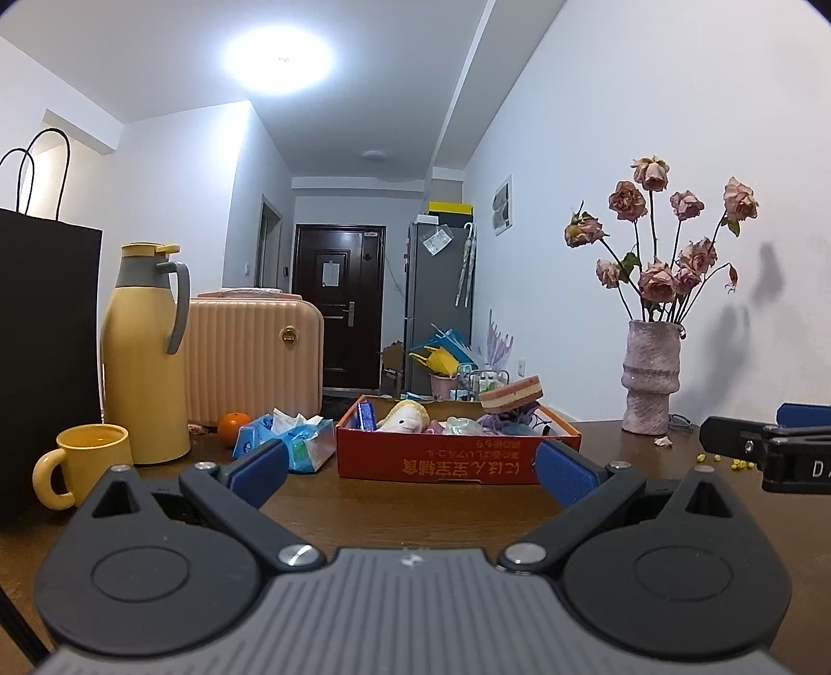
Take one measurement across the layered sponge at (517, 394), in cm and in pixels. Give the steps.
True span ≈ 8.9 cm
Edge pixels: (481, 406), (542, 386)
Apparent span = sqrt((542 - 481)^2 + (406 - 386)^2) = 64 px
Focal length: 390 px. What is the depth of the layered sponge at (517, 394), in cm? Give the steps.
Distance from the camera = focal length * true span / apparent span = 390 * 8.9 / 64 = 54.2 cm
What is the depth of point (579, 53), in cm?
122.1
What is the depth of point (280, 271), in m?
4.196
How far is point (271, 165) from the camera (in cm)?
351.4
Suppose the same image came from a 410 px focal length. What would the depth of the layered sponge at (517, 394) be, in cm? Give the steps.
Distance from the camera = focal length * true span / apparent span = 410 * 8.9 / 64 = 57.0 cm
